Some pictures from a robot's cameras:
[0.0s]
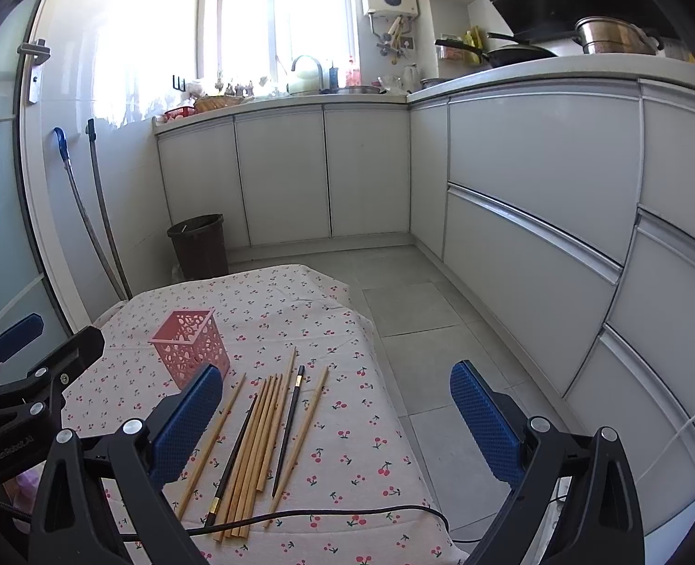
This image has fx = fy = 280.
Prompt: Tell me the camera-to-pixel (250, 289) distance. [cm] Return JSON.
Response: {"result_cm": 60.7}

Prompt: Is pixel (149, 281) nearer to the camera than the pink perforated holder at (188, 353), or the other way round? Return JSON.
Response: {"result": "pink perforated holder at (188, 353)"}

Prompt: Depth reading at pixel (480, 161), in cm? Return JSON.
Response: {"result_cm": 72.7}

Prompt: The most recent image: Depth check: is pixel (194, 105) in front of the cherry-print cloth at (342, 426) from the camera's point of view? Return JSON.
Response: {"result": false}

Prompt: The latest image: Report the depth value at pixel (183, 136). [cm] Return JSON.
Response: {"result_cm": 104.4}

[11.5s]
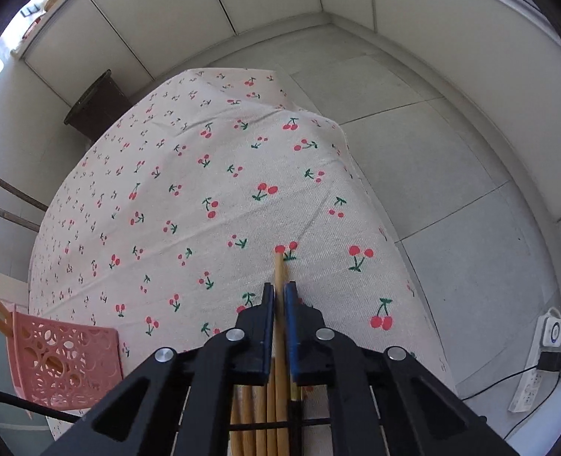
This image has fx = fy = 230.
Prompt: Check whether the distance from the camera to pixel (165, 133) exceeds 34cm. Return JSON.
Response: {"result": false}

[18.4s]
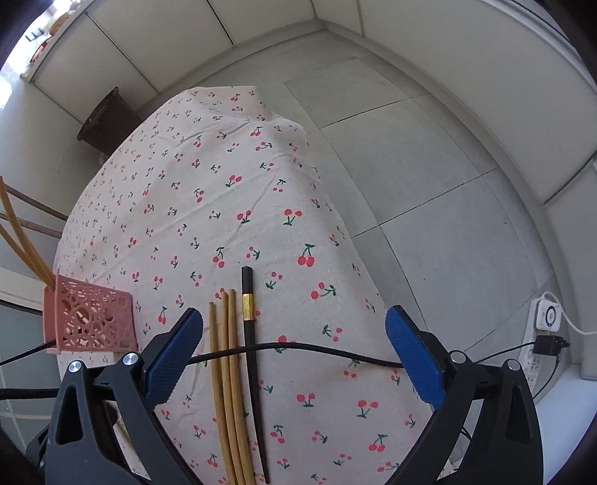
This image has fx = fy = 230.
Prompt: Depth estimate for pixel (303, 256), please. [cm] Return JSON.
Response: {"result_cm": 17.1}

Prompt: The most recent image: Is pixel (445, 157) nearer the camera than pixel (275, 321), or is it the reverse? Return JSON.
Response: {"result": "pixel (275, 321)"}

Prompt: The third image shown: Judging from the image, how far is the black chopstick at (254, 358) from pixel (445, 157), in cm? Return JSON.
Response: {"result_cm": 55.0}

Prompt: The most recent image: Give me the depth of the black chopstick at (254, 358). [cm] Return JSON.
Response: {"result_cm": 15.7}

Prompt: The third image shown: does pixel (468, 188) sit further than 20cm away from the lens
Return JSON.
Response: {"result": true}

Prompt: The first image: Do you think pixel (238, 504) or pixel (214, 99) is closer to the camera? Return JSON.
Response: {"result": "pixel (238, 504)"}

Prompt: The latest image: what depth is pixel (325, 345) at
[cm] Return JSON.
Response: {"result_cm": 14.7}

